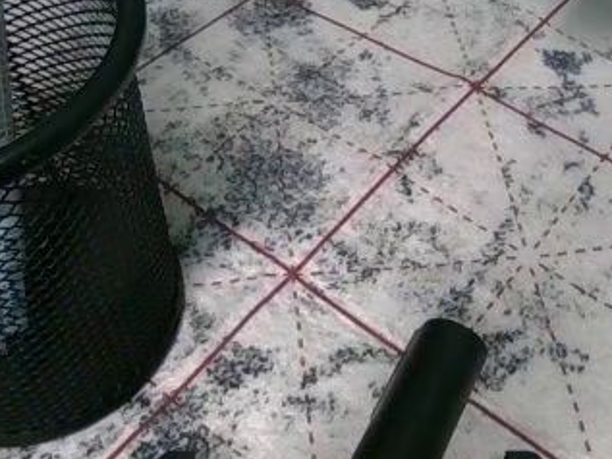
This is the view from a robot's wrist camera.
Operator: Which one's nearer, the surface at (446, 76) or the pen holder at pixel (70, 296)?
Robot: The pen holder at pixel (70, 296) is in front.
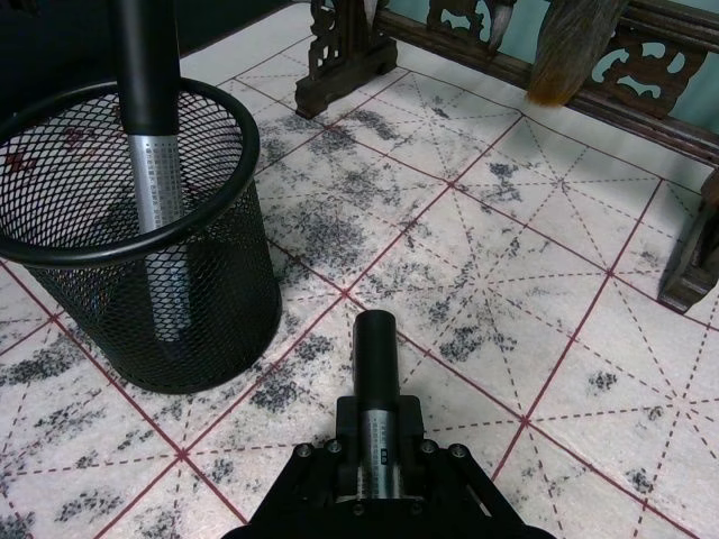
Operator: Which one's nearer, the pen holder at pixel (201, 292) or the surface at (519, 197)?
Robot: The pen holder at pixel (201, 292) is in front.
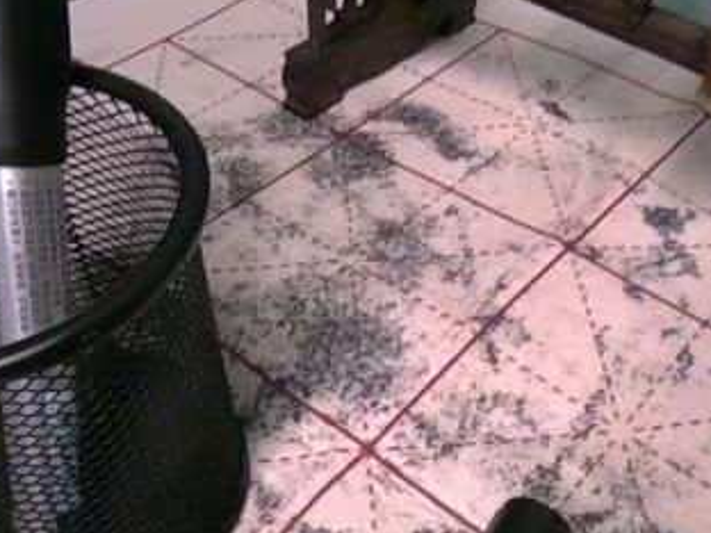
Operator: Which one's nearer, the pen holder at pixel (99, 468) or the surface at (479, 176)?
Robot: The pen holder at pixel (99, 468) is in front.
